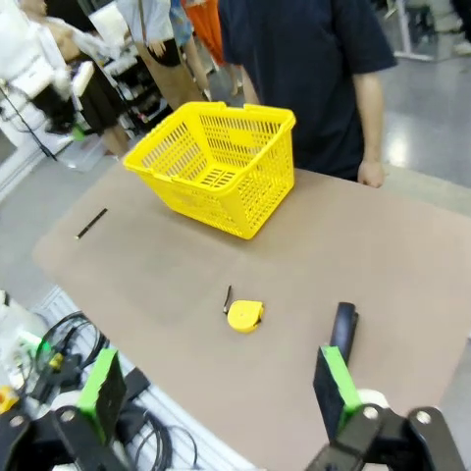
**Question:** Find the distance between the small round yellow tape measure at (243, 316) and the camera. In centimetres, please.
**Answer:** 63 centimetres or so.

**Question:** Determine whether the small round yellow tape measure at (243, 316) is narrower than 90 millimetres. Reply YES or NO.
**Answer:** YES

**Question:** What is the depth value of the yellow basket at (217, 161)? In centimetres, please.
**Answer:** That's 97 centimetres.

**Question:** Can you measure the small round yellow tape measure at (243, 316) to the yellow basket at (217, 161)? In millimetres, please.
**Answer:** The distance is about 496 millimetres.

